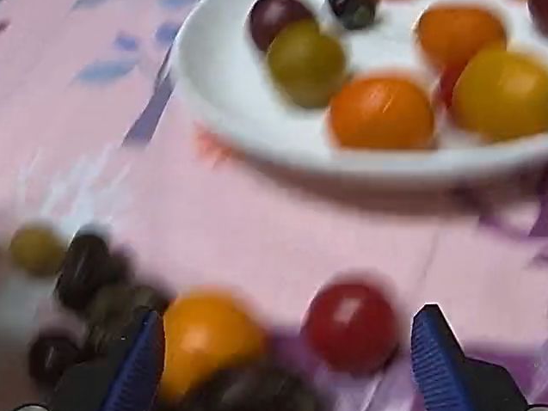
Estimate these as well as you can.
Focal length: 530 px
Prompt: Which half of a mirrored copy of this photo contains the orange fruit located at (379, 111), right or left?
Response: Left

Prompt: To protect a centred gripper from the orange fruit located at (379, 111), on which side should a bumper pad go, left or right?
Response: Right

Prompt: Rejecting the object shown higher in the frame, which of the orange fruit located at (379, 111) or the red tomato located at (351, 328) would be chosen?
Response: The red tomato

